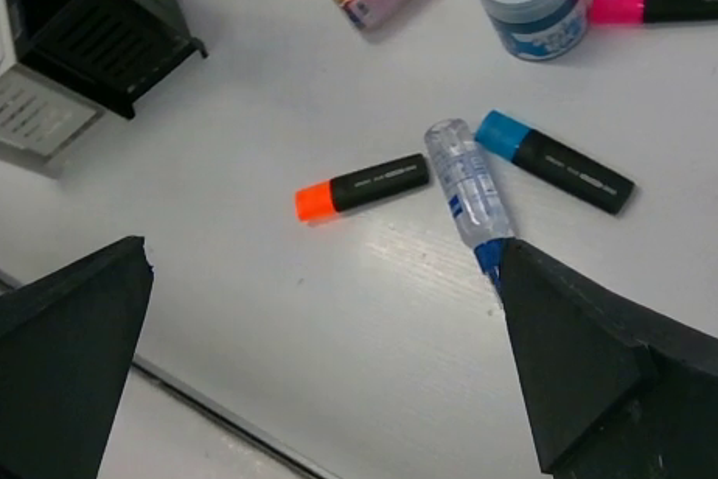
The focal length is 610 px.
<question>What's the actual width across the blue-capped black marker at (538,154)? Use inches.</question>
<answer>1.0 in.</answer>
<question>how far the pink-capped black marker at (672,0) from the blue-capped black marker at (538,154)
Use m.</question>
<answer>0.129 m.</answer>
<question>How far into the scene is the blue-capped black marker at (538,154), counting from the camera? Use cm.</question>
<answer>39.1 cm.</answer>
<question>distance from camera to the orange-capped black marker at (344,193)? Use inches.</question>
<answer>17.7 in.</answer>
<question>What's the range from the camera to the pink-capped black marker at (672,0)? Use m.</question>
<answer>0.384 m.</answer>
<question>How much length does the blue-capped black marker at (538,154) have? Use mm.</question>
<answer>102 mm.</answer>
